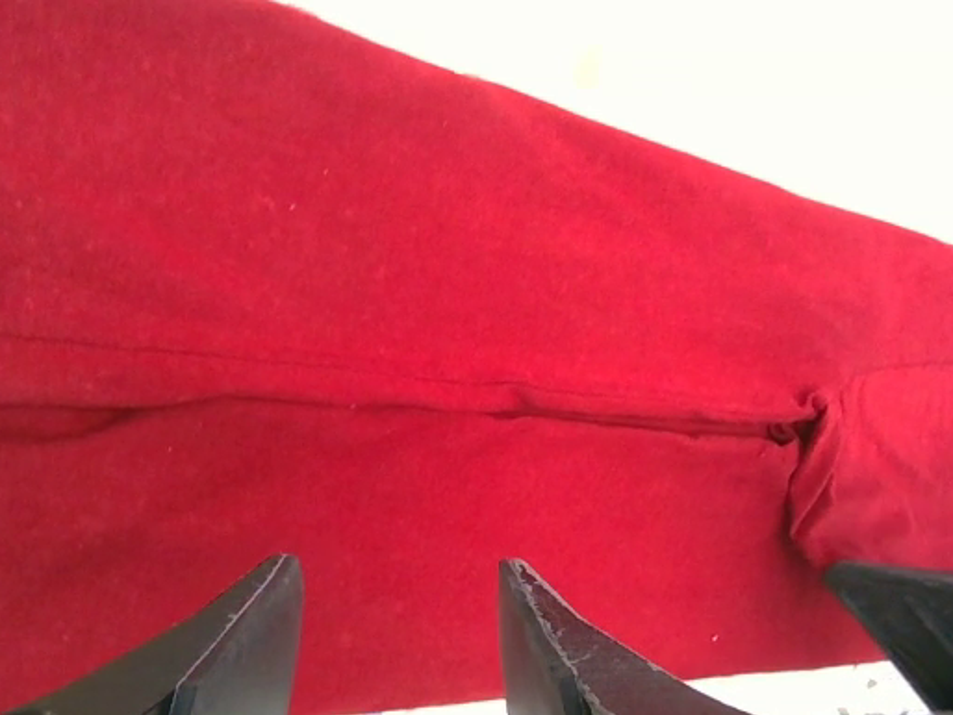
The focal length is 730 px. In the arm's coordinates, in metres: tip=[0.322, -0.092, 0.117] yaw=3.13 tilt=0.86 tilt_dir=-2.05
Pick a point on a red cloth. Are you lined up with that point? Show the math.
Red cloth: pixel (212, 286)
Spot straight below the gripper: (264, 498)
Gap right in the image ≈ -0.016 m
Gap up in the image ≈ 0.067 m
Image right, in the arm's axes = (cos(yaw), sin(yaw)) = (cos(3.13), sin(3.13)) = (-1.000, 0.012)
Image up, in the arm's axes = (-sin(yaw), cos(yaw)) = (-0.012, -1.000)
Move = gap right × image right + gap up × image up = -0.016 × (-1.000, 0.012) + 0.067 × (-0.012, -1.000) = (0.015, -0.067) m
Target = tip + move = (0.322, -0.092) + (0.015, -0.067) = (0.337, -0.159) m
Distance to move = √(0.015² + (-0.067)²) = 0.069 m
Lined up (within 0.02 m)? 0.069 ≥ 0.02, so no
